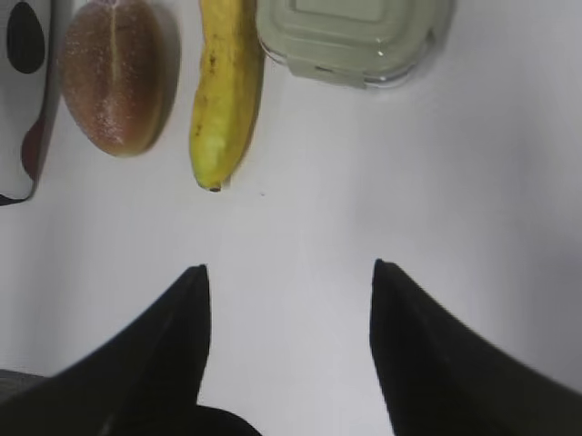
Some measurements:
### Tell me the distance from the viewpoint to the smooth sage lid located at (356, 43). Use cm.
24.0 cm

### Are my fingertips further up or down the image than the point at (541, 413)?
up

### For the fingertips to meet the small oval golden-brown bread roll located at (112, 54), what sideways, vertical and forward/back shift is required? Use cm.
11.0 cm left, 4.0 cm up, 20.8 cm forward

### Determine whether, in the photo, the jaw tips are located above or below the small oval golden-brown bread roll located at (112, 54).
below

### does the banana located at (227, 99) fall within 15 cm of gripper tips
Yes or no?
no

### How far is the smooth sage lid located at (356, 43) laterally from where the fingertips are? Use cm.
4.0 cm right

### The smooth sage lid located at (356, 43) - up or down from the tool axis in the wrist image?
up

